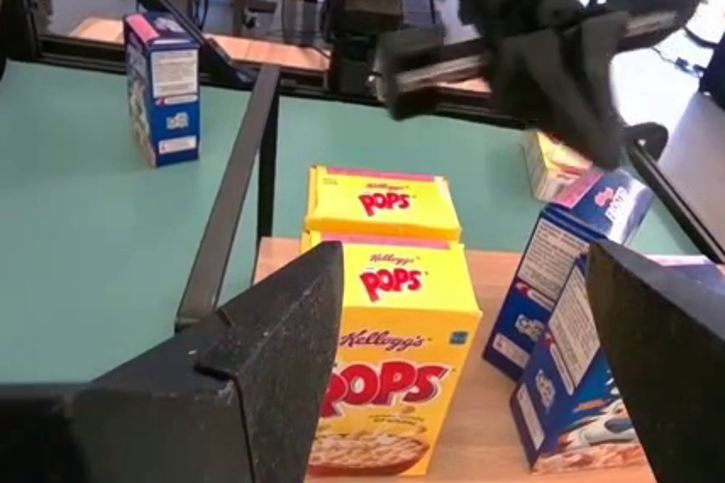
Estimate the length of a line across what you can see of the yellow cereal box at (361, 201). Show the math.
Physical size ≈ 6.8 cm
Edges: (309, 198), (452, 207)
Size in pixels = √((452 - 309)² + (207 - 198)²) = 143 px
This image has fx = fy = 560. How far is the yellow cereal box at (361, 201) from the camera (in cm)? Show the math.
Depth = focal length × physical size / size in pixels = 560 × 6.8 / 143 = 26.6 cm
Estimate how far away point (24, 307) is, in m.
0.359
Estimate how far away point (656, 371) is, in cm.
8.1
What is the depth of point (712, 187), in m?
2.510
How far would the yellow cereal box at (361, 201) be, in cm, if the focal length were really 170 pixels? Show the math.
Depth = focal length × physical size / size in pixels = 170 × 6.8 / 143 = 8.1 cm
